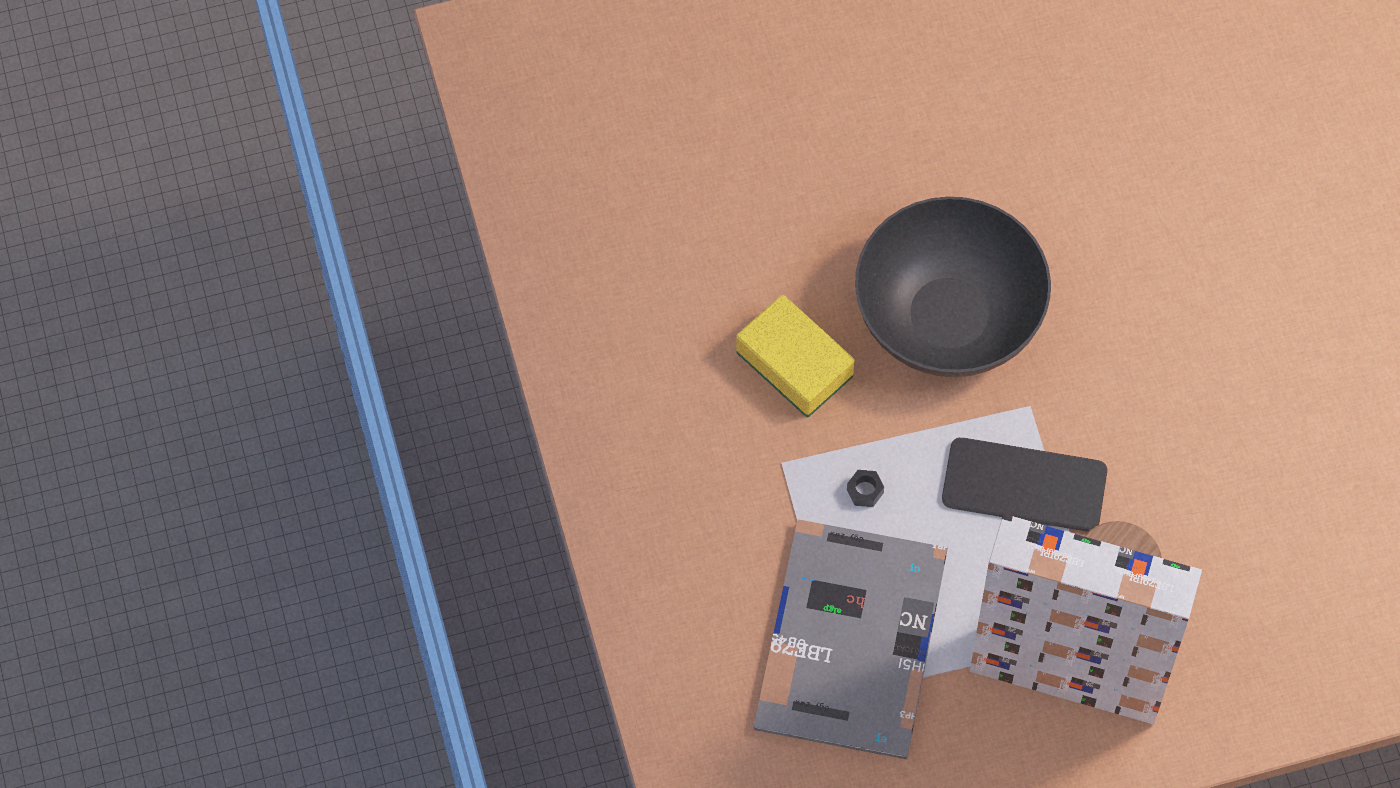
Work out how far the phone at pixel <1024, 484> is from the camera's viewpoint. Roughly is fine. Reply in plain English. -> It's about 3.5 m away.
Distance of the nut at pixel <870, 479> from the lens? Roughly is fine. Reply in plain English. -> I'd estimate 3.5 m.
How far would I have to move to get from the nut at pixel <870, 479> to the box at pixel <1082, 618> in a straight line? Roughly is fine. Reply in plain English. -> ~0.4 m
I want to know how far the box at pixel <1082, 618> is from the camera. Roughly is fine. Reply in plain English. -> 3.2 m from the camera.
From the sponge at pixel <795, 355>, how far is the phone at pixel <1024, 484>? Roughly is fine. Reply in plain English. -> 0.3 m or so.
Is it pixel <1083, 73> or pixel <353, 104> that's farther from the camera? Reply in plain English. -> Farther: pixel <353, 104>
In three-dimensional space, how far apart are pixel <1337, 86> and pixel <234, 376>? Roughly is fine. Reply in plain English. -> About 1.5 m apart.
Tell me how far into the scene the sponge at pixel <795, 355> sits, measured from the camera. Roughly is fine. Reply in plain English. -> About 3.5 m.
